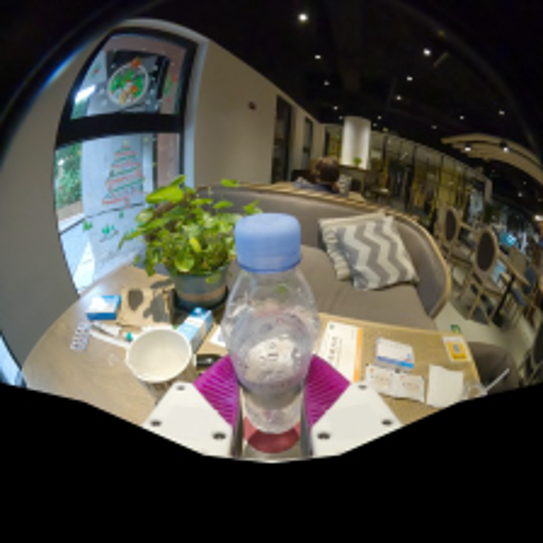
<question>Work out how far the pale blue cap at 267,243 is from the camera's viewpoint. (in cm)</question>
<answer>About 7.7 centimetres.</answer>
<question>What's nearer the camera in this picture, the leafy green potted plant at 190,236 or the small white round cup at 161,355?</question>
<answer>The small white round cup.</answer>
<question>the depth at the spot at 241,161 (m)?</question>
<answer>About 2.258 metres.</answer>
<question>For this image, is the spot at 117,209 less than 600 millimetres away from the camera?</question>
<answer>No.</answer>
